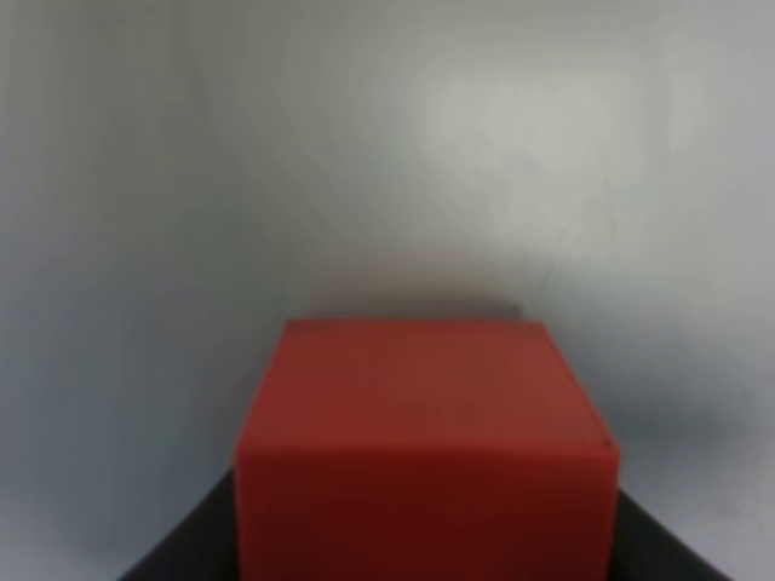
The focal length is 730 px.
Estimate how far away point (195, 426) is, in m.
0.136
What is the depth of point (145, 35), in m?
0.112
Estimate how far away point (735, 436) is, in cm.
13.8
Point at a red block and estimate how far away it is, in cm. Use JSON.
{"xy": [369, 496], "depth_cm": 8.2}
